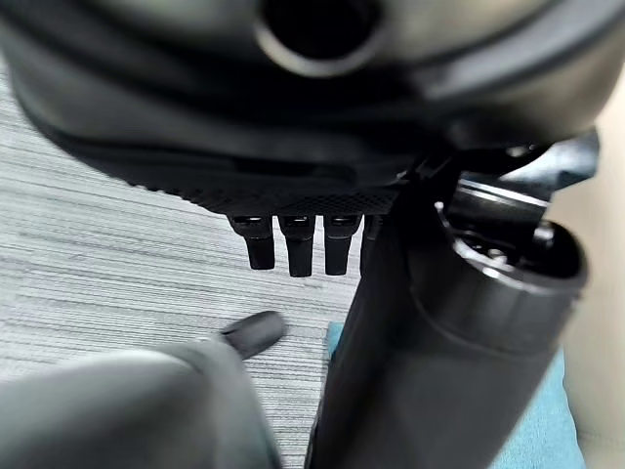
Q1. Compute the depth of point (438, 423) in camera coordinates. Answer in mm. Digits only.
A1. 69

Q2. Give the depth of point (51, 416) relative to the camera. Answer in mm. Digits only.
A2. 135

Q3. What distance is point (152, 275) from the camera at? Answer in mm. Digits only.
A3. 560

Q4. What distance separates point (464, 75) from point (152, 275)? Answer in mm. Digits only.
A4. 627

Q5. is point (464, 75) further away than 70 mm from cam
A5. nope

